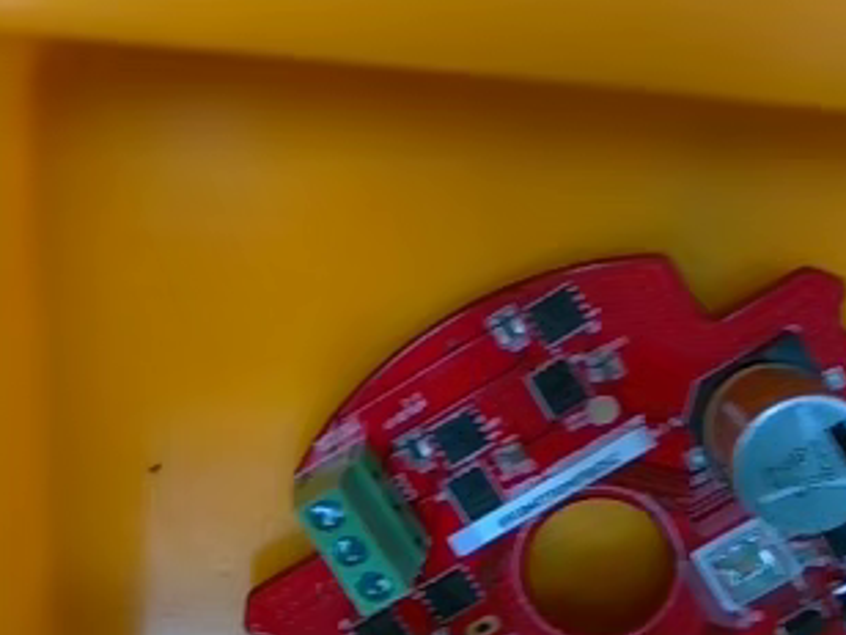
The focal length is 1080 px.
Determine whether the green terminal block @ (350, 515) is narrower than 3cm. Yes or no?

Yes

